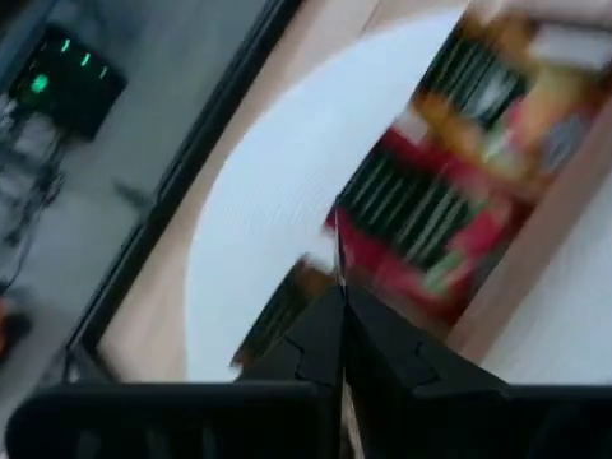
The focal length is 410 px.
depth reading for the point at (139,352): 362 millimeters.
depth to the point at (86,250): 2022 millimeters.
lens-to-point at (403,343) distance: 71 millimeters.
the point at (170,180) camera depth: 401 millimeters.
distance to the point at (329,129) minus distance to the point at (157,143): -1664 millimeters.
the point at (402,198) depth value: 194 millimeters.
